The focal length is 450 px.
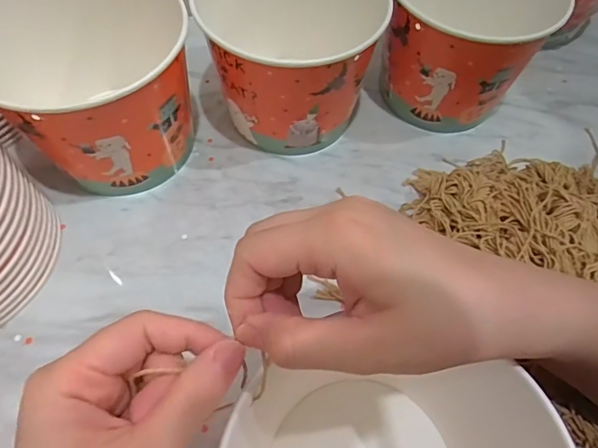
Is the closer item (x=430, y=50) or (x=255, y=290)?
(x=255, y=290)

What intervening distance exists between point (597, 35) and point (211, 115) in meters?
0.506

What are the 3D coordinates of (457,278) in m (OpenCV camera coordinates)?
(0.065, 0.022, 0.182)

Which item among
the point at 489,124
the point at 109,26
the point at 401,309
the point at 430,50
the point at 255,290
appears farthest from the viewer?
the point at 489,124

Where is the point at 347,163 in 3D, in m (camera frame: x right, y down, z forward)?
(0.049, -0.061, 0.446)

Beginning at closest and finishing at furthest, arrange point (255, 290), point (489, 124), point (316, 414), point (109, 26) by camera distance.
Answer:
1. point (255, 290)
2. point (316, 414)
3. point (109, 26)
4. point (489, 124)

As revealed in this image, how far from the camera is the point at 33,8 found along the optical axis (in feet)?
1.256

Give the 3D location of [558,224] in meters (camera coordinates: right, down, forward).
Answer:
(0.196, 0.000, 0.331)

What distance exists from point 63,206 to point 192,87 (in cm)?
17.9

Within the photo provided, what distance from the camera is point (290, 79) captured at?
1.130 ft

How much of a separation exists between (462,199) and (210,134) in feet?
0.830

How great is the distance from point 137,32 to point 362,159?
0.252 m

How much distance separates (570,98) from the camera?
1.638ft

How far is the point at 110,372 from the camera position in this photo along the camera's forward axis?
0.197 meters

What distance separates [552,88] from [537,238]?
268 mm

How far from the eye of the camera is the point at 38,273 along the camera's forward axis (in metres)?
0.370

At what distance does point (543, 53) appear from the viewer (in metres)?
0.523

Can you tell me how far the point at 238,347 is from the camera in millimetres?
207

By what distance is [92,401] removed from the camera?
0.194 meters

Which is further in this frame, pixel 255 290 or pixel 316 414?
pixel 316 414

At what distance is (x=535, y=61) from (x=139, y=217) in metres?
0.472

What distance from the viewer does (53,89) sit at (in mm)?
430

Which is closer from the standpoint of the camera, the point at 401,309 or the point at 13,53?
the point at 401,309
